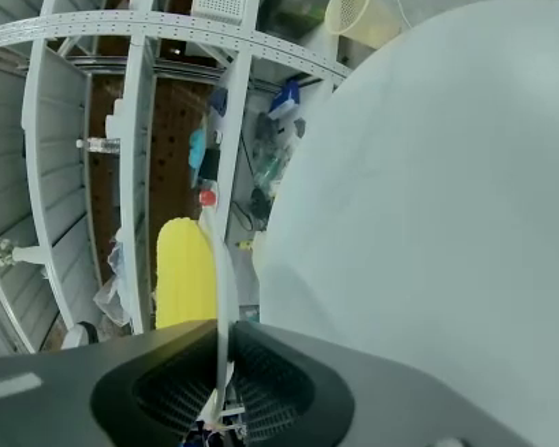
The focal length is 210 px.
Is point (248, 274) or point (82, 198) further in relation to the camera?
point (248, 274)

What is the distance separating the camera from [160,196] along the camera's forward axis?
1.318 metres

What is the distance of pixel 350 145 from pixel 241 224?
55.96 inches

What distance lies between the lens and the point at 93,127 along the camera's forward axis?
0.926m

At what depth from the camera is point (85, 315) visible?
941 mm

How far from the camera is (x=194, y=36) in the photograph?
0.576 metres

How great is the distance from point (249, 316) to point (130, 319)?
75.9cm

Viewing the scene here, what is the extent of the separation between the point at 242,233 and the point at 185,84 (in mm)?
1154

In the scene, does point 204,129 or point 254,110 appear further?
point 254,110

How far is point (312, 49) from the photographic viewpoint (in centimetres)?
92.1

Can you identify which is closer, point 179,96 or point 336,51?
point 336,51

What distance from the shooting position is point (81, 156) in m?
0.894

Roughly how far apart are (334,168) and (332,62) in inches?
38.19

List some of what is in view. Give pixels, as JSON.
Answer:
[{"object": "corn", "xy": [182, 274]}]

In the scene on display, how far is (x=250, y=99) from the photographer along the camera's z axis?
1.284 meters

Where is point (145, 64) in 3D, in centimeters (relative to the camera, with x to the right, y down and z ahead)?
(-53.4, -69.5, 63.0)

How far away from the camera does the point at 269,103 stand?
4.382 ft

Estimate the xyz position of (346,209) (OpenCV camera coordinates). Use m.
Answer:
(0.068, -0.014, 0.211)
